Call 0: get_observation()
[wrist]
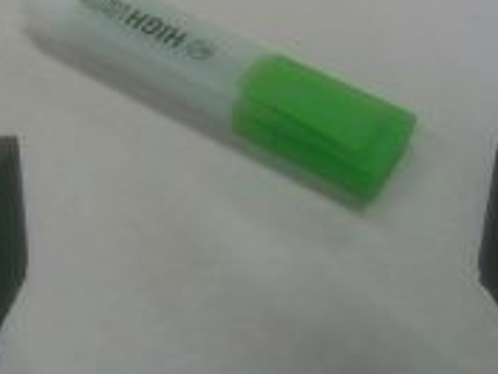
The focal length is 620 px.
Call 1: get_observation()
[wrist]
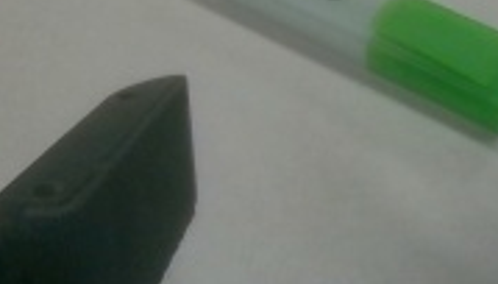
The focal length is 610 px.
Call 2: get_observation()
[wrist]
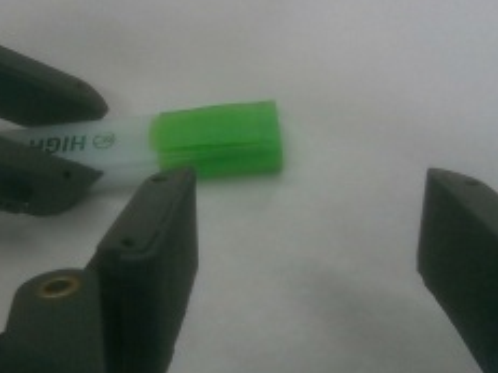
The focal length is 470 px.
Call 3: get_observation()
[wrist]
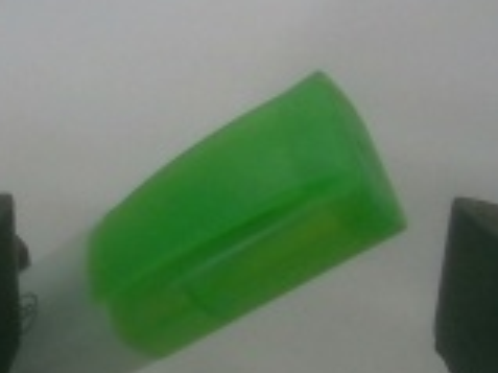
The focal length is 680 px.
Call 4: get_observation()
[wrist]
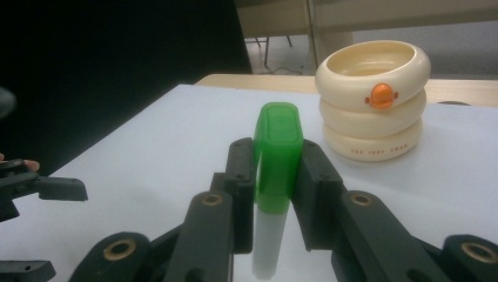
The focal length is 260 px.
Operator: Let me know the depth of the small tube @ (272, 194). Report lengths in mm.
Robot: 96
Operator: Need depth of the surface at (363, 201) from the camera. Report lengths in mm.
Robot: 69
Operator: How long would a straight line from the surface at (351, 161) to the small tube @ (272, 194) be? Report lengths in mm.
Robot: 218
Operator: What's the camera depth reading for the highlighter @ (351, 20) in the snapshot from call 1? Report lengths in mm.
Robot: 162
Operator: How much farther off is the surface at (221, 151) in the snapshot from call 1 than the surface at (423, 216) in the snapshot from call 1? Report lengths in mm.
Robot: 23
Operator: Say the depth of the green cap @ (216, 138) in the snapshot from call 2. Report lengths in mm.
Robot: 150
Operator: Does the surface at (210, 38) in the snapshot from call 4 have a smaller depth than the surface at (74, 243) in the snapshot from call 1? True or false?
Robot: False.
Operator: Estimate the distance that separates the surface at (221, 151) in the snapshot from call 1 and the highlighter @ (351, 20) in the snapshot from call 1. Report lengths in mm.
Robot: 50
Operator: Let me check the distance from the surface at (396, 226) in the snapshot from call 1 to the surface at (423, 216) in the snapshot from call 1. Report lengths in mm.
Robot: 7
